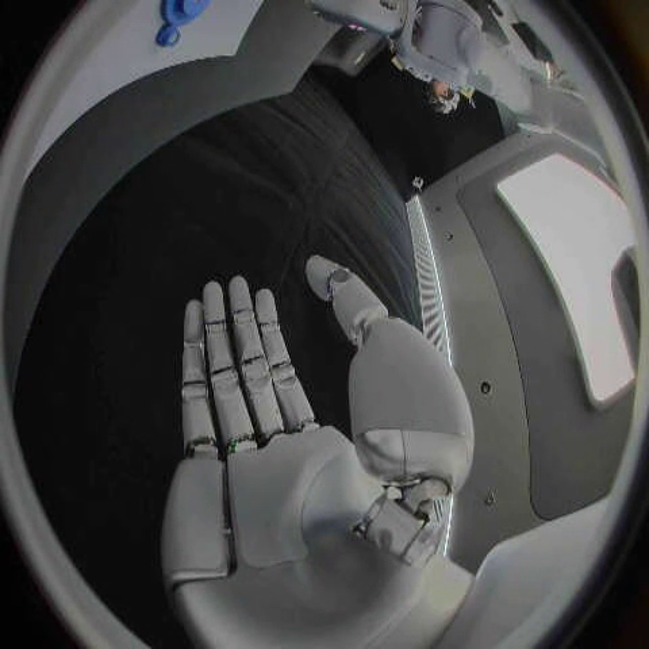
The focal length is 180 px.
Tell me the distance from the viewpoint to the point at (310, 161).
a. 1004 mm
b. 4018 mm
c. 8041 mm
d. 2008 mm
-> a
